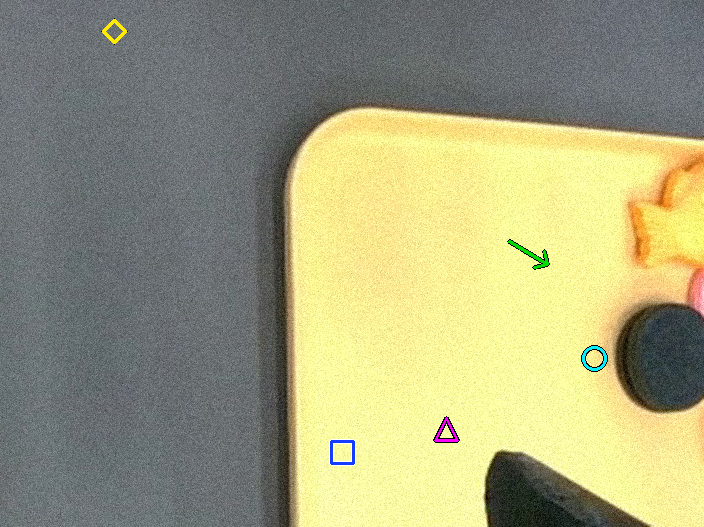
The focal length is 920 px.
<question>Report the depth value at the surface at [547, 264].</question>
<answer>38.8cm</answer>
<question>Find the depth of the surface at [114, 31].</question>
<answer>31.9cm</answer>
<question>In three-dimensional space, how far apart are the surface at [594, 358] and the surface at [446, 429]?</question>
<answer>7.7cm</answer>
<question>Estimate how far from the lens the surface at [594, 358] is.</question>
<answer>39.3cm</answer>
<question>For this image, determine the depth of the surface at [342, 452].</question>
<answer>33.5cm</answer>
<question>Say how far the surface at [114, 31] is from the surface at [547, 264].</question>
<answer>19.3cm</answer>
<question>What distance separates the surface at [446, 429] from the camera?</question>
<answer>35.7cm</answer>
